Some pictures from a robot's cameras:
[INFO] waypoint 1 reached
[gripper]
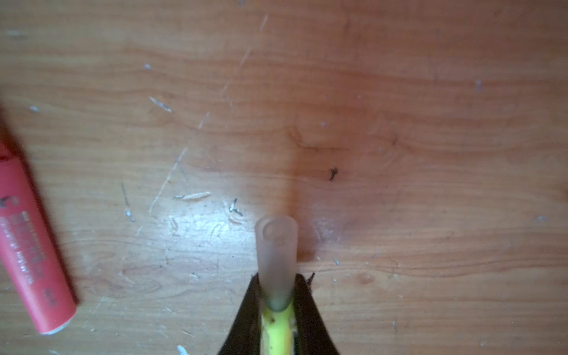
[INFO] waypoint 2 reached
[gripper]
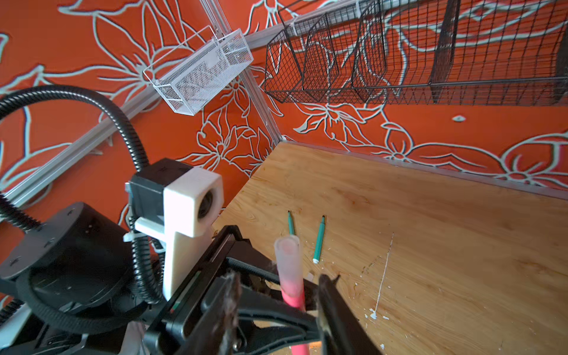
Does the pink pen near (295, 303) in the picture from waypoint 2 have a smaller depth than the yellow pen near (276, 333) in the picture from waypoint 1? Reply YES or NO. NO
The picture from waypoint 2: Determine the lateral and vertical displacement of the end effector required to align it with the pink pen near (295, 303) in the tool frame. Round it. right 1 cm; down 4 cm
